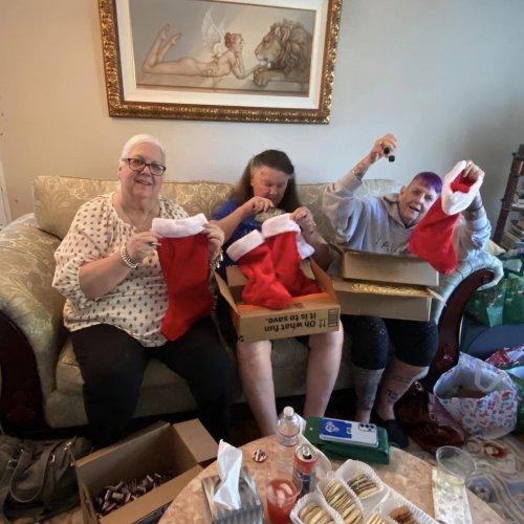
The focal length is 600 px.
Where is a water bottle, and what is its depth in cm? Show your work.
Position in the image: (287, 439)
Opposite edges: (284, 472), (289, 406)
Span in pixels = √((289 − 284)² + (472 − 406)²) = 66 px
Real span ≈ 17.6 cm
Distance = focal length × real span / span in pixels = 600 × 17.6 / 66 = 160.0 cm
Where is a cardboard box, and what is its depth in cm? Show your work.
Position in the image: (285, 318)
Opposite edges: (231, 308), (340, 310)
Span in pixels = √((340 − 231)² + (310 − 308)²) = 109 px
Real span ≈ 36.3 cm
Distance = focal length × real span / span in pixels = 600 × 36.3 / 109 = 199.8 cm
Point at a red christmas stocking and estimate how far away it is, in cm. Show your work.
Position in the image: (183, 273)
Opposite edges: (182, 218), (184, 332)
Span in pixels = √((184 − 182)² + (332 − 218)²) = 114 px
Real span ≈ 39.1 cm
Distance = focal length × real span / span in pixels = 600 × 39.1 / 114 = 205.8 cm
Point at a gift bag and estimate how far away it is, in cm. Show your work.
Position in the image: (479, 397)
Opposite edges: (449, 370), (514, 429)
Span in pixels = √((514 − 449)² + (429 − 370)²) = 88 px
Real span ≈ 34.7 cm
Distance = focal length × real span / span in pixels = 600 × 34.7 / 88 = 236.6 cm
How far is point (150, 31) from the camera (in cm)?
248.0
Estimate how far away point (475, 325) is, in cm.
262.2
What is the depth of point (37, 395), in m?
2.06
